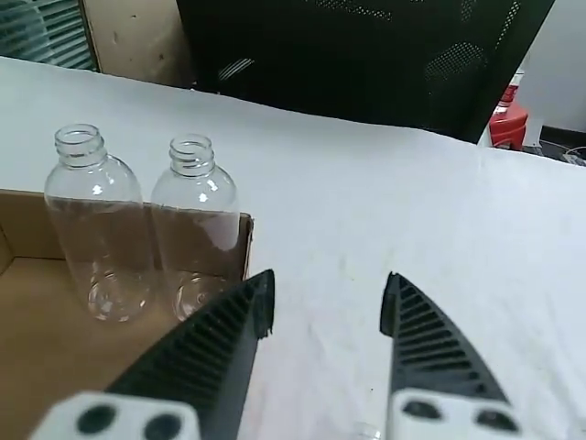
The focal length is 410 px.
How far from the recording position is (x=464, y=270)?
292mm

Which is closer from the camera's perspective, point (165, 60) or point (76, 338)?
point (76, 338)

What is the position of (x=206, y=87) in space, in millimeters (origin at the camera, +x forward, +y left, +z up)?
(642, 149, 206)

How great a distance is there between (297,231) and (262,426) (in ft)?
0.465

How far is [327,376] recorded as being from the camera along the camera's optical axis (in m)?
0.223

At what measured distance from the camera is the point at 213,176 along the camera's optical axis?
0.191 meters

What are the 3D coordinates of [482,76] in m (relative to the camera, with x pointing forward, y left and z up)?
(0.494, -0.215, 0.171)

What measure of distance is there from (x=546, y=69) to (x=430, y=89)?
1527 mm

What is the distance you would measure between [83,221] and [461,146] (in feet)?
1.173

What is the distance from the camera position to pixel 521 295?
0.916 feet

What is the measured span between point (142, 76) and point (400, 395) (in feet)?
4.388

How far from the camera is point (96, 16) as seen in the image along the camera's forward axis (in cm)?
100.2

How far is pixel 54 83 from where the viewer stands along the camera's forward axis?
1.494 feet

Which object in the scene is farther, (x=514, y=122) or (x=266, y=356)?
(x=514, y=122)

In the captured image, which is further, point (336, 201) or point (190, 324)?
point (336, 201)

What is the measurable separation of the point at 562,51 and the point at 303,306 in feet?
6.229

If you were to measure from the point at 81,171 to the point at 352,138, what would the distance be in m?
0.285

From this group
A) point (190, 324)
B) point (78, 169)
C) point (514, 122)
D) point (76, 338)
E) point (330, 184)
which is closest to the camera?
point (190, 324)

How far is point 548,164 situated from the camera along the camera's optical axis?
0.410 metres

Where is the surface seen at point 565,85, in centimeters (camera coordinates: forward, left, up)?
(174.0, -110.7, 56.6)

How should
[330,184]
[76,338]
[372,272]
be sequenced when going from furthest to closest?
[330,184] → [372,272] → [76,338]

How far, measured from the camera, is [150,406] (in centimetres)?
7.5

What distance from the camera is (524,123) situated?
1.256m
